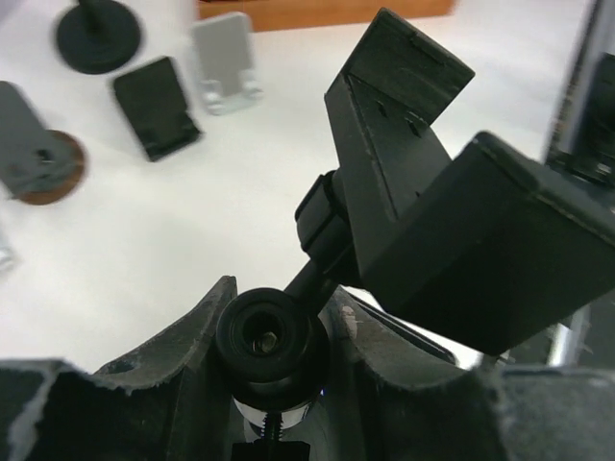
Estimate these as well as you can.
Query: What's the depth of the surface at (260, 170) in this frame?
(a) 47.9 centimetres
(b) 30.8 centimetres
Result: a
Query: Tell me if the surface at (257, 113) is farther away than the surface at (115, 327).
(a) No
(b) Yes
Result: b
Query: The surface at (203, 419) or the surface at (333, 351), which one's closer?
(a) the surface at (203, 419)
(b) the surface at (333, 351)
Result: a
Query: How much distance separates the camera from the surface at (237, 373)?
(a) 14.7 centimetres
(b) 10.1 centimetres
Result: b
Query: How far is the surface at (201, 273) from me, looking through this camera?
(a) 89.9 centimetres
(b) 43.2 centimetres
Result: b
Query: Can you measure the surface at (257, 113) to the surface at (203, 419)?
(a) 16.6 centimetres
(b) 10.0 centimetres
(c) 27.6 centimetres
(d) 46.1 centimetres
Result: d
